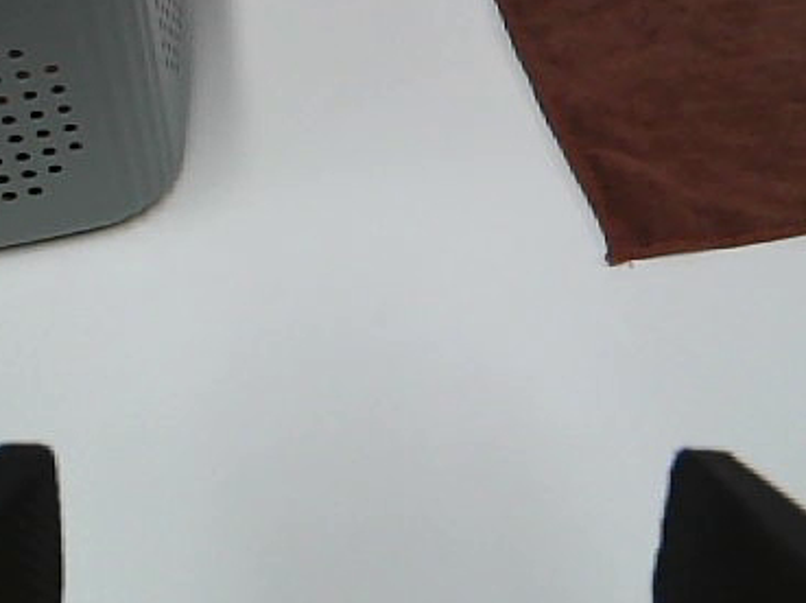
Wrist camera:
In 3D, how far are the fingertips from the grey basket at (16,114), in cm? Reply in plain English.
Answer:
I estimate 32.5cm.
